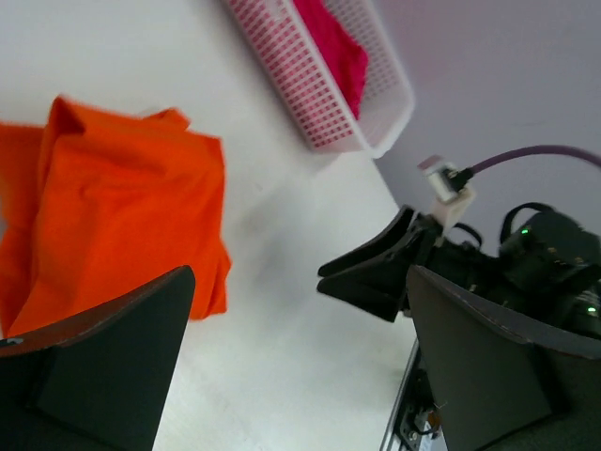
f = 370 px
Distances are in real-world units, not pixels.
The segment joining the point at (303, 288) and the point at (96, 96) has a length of 32.5 centimeters.
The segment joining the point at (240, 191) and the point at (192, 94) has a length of 12.6 centimeters.
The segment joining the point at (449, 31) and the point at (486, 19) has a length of 5.5 centimeters.
